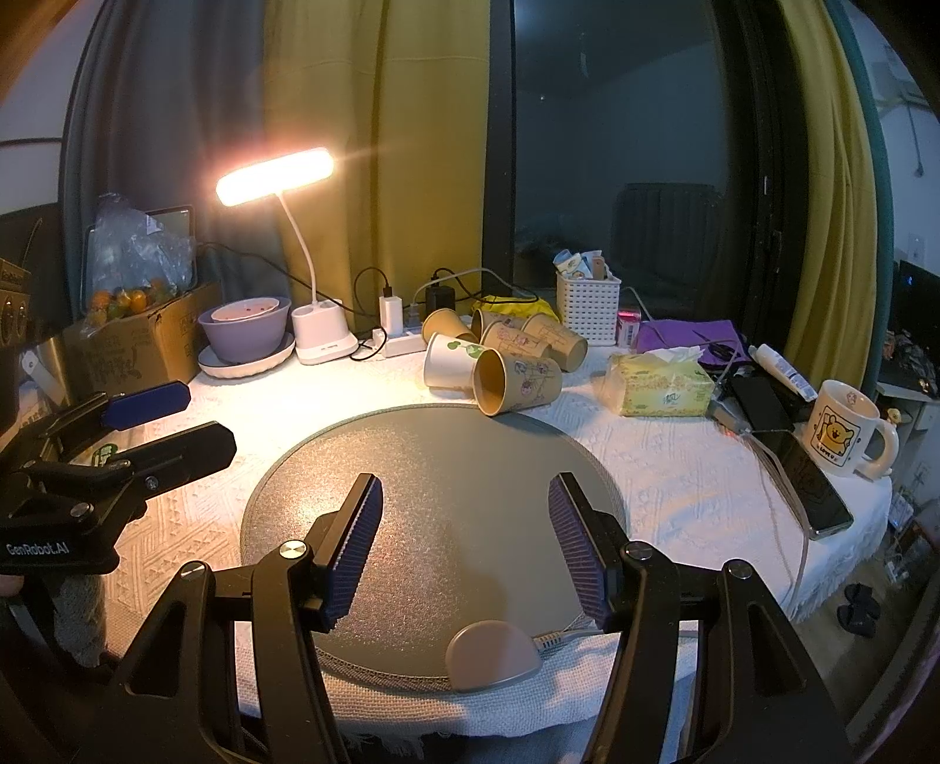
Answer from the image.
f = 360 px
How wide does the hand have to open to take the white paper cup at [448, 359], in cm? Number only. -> 6.0
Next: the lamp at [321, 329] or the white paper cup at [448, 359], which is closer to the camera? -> white paper cup
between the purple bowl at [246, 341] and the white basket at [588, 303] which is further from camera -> white basket
